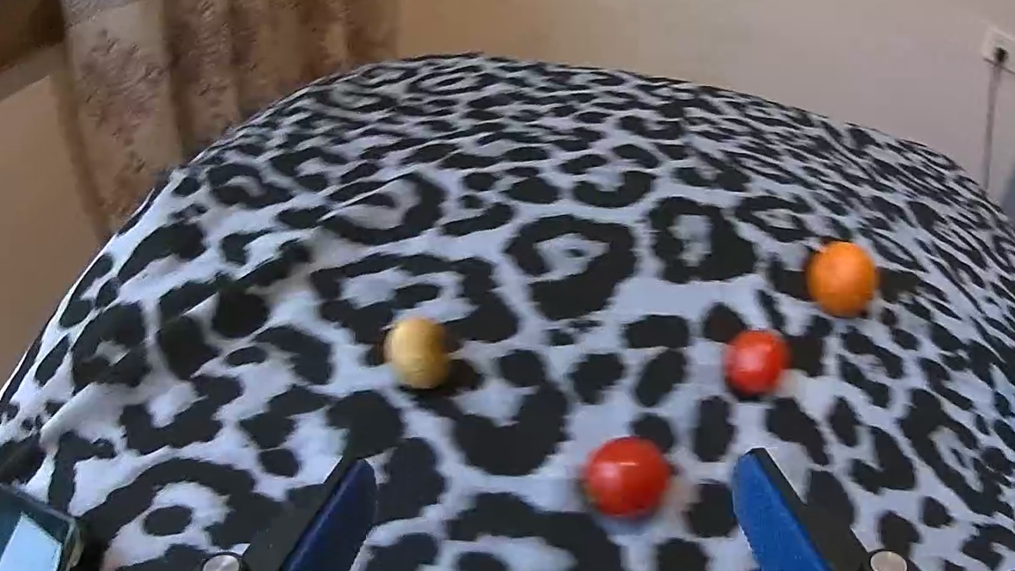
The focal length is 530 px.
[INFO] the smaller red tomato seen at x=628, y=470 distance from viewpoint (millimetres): 166
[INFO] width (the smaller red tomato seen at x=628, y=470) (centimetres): 3
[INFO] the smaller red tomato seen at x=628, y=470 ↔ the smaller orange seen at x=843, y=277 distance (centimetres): 17
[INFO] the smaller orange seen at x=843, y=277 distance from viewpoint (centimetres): 25
